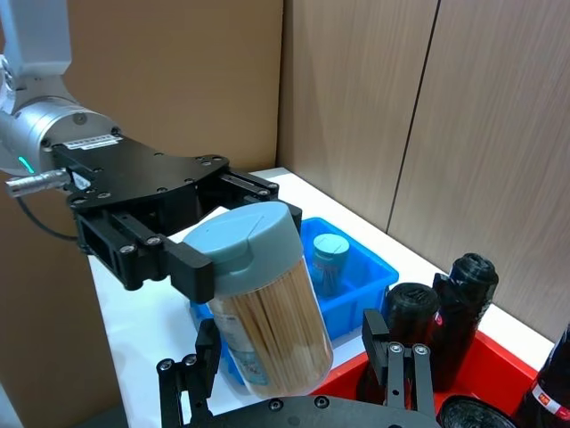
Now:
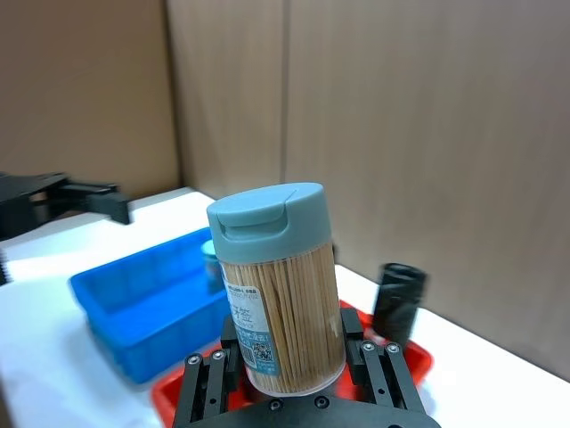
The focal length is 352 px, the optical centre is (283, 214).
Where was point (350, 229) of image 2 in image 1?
[481, 242]
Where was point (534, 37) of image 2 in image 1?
out of view
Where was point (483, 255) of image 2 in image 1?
out of view
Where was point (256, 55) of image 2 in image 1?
[392, 27]
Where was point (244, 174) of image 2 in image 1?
[352, 161]
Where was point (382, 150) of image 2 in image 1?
[552, 154]
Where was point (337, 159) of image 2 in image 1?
[481, 158]
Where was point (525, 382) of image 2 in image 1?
out of view
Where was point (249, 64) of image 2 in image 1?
[381, 38]
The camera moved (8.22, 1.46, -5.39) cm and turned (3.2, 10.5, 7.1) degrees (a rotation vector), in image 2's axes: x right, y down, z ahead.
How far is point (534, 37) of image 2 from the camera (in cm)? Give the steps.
Match in image 1: out of view, so can't triangulate
Depth by eye ≈ 36.0 cm
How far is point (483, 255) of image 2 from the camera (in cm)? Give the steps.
Match in image 1: out of view, so can't triangulate
Depth by eye ≈ 46.2 cm
